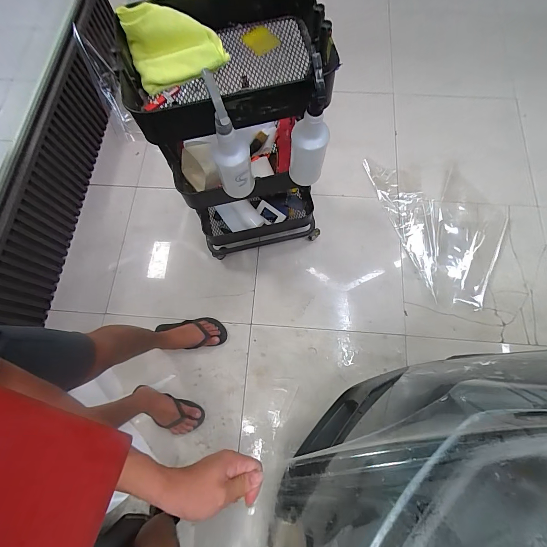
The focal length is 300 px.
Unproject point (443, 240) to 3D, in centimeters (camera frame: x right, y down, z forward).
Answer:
(71.8, -14.2, 127.4)

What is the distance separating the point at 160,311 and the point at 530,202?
163.9 cm

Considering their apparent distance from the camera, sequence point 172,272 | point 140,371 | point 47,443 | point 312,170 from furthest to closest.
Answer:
point 172,272
point 140,371
point 312,170
point 47,443

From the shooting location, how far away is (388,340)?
3.836 ft

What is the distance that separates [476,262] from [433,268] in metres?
0.167

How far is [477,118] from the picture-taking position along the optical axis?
58.38 inches

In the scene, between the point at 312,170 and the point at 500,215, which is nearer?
the point at 312,170

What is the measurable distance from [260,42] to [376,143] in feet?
2.795

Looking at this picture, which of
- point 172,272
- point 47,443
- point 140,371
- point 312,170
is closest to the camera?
point 47,443

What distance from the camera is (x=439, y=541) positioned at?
0.333m

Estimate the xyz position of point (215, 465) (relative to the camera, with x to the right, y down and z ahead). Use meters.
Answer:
(-0.075, 0.249, 0.391)

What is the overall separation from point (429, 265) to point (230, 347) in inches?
34.90

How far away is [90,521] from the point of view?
9.7cm

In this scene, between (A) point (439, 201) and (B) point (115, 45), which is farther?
(A) point (439, 201)

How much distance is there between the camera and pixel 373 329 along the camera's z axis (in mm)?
1185

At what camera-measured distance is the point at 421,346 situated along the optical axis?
45.33 inches

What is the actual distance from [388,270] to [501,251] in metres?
0.479

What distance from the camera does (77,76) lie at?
1.331 meters

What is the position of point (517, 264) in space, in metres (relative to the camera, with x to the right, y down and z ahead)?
(1.000, -0.035, 1.233)

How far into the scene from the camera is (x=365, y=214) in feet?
4.373

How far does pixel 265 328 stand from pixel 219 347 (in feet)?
0.644

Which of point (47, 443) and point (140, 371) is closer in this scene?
point (47, 443)

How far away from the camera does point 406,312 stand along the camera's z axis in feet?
3.940
